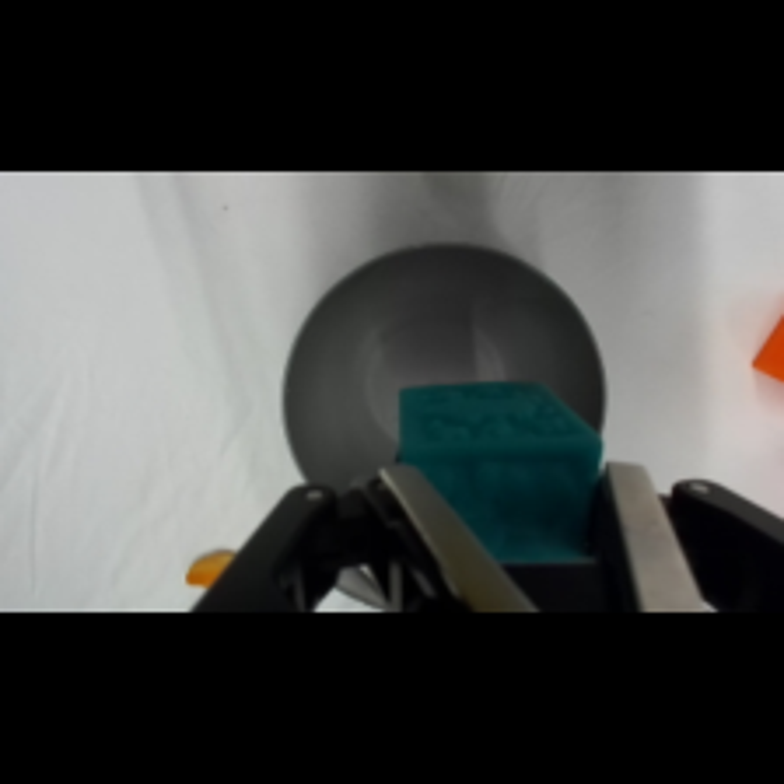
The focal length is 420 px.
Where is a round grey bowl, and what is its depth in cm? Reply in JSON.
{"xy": [351, 358], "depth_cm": 27.6}
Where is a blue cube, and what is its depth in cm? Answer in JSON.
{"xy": [498, 463], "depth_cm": 11.7}
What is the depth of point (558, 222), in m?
0.263
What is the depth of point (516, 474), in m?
0.118
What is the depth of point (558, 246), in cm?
26.6
